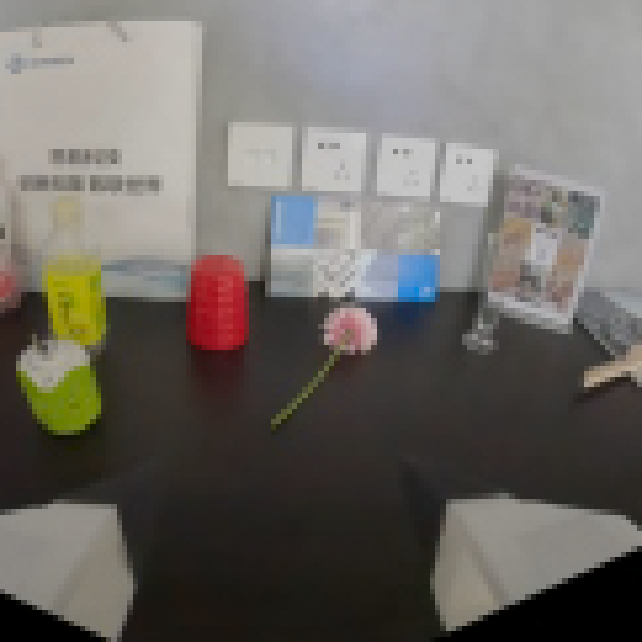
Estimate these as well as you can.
how far is it the dark table at x=474, y=421 to the red can at x=220, y=305
Answer: 293 mm
camera to the red can at x=220, y=305 distance pls
Answer: 488 mm
Let me know the depth of the dark table at x=474, y=421.
Answer: 447 mm
From this vantage point, how far off is the spot at pixel x=257, y=66?
Answer: 536 mm
At what distance from the camera does the spot at pixel x=496, y=421 appear?
Answer: 447 mm
Can you see whether the spot at pixel x=395, y=474 or the spot at pixel x=474, y=198 is farther from the camera?
Answer: the spot at pixel x=474, y=198
